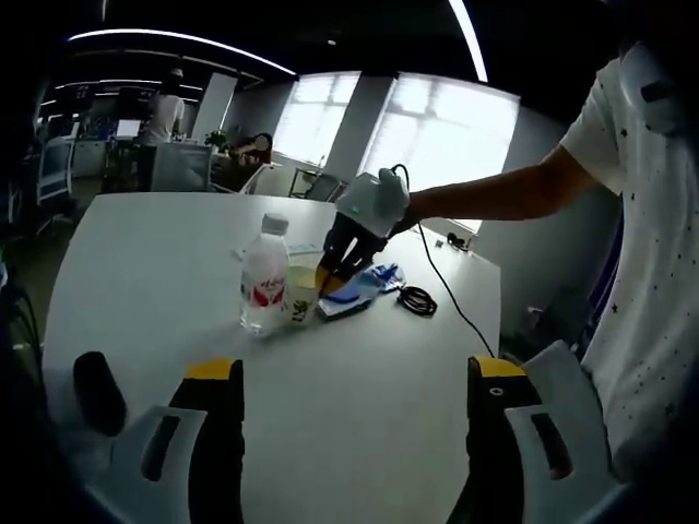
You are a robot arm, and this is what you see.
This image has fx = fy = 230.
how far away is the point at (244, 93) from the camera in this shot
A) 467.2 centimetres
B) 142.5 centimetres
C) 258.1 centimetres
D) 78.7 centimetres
A
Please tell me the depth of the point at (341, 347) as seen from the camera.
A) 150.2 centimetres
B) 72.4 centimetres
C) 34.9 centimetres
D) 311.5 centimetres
C
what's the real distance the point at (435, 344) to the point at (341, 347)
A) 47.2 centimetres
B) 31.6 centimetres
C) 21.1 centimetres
C
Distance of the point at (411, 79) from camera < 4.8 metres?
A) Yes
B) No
A
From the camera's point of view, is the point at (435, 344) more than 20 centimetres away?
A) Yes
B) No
A
